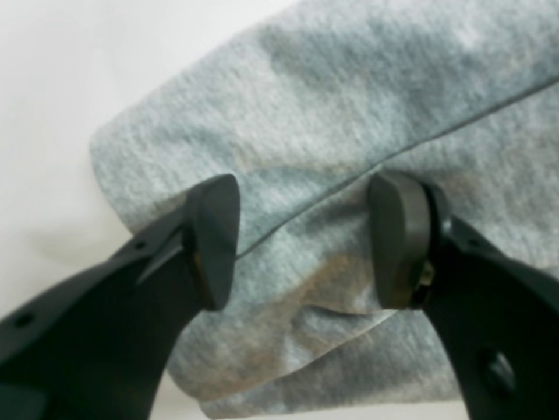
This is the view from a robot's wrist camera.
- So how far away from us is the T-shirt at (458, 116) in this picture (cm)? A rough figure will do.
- 10cm
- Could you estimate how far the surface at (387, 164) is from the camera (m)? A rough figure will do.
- 0.10m
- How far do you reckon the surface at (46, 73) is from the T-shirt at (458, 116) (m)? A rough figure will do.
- 0.19m
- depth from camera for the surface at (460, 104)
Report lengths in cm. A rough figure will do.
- 9cm
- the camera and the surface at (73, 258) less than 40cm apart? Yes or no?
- Yes
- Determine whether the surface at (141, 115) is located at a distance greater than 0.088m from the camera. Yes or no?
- Yes
